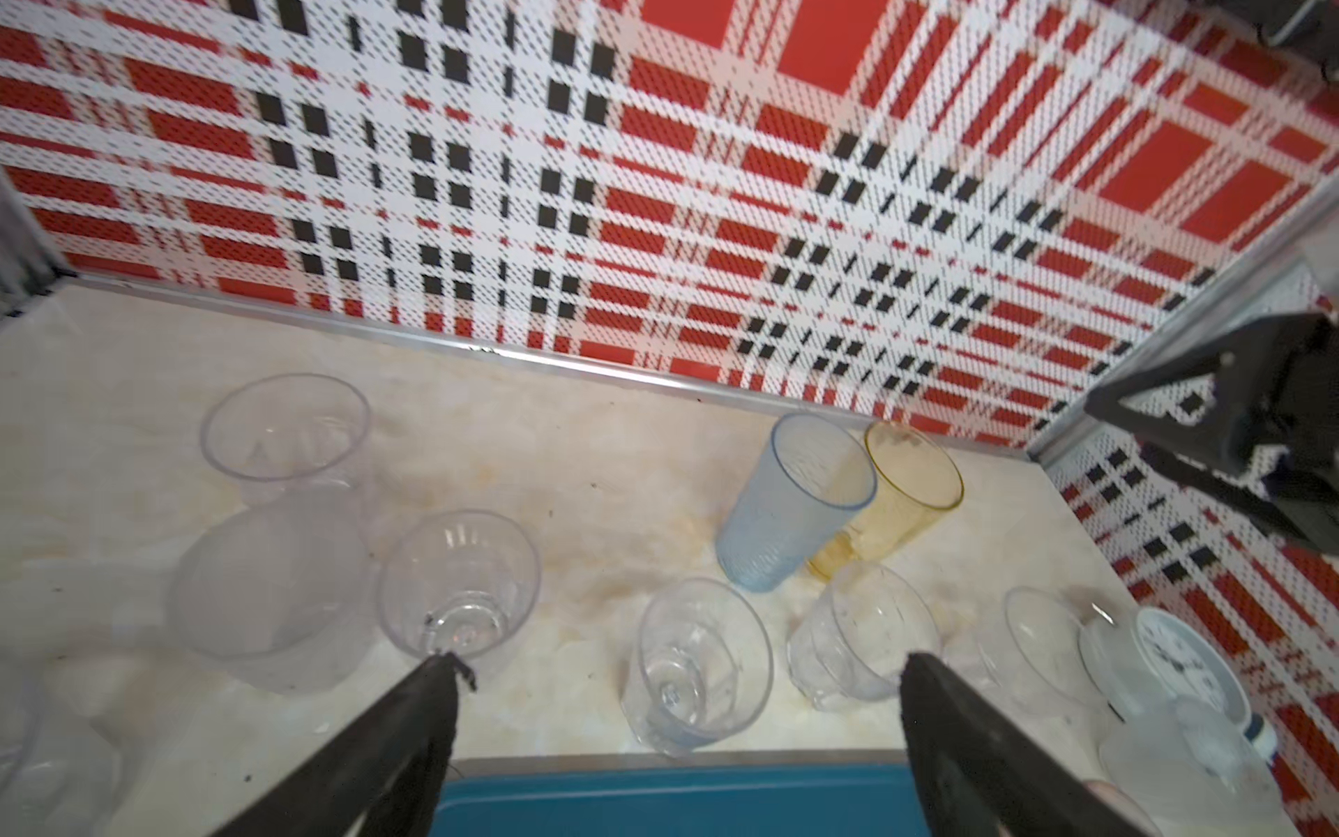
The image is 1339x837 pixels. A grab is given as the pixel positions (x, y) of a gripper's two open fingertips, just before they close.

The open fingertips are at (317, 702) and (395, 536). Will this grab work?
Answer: Yes

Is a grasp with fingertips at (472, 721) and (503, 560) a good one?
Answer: No

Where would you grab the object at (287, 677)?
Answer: [[358, 680], [404, 527]]

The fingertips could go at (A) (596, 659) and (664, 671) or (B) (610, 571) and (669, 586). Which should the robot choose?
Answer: A

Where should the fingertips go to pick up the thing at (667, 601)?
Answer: [[667, 776], [679, 702]]

